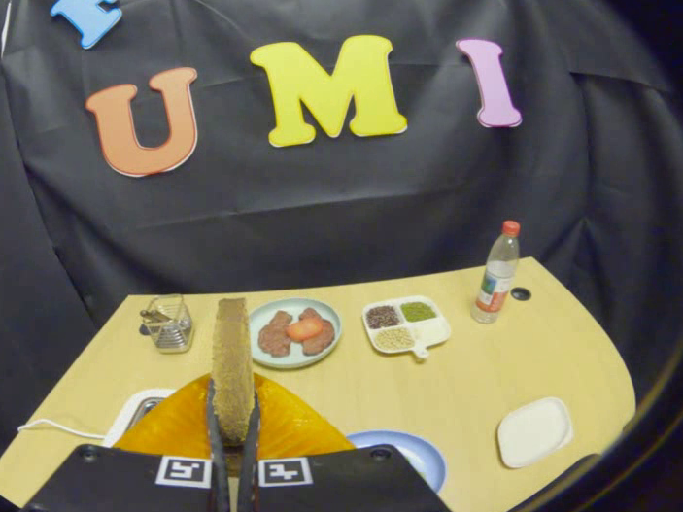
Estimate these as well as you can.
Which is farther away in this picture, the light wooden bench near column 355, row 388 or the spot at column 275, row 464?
The light wooden bench near column 355, row 388
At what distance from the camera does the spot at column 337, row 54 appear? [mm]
595 millimeters
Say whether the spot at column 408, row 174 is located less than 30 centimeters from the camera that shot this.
No
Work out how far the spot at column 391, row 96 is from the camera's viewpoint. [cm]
66.4 centimeters
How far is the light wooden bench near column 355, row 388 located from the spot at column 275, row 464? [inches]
16.9 inches
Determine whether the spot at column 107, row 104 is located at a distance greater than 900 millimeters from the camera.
No
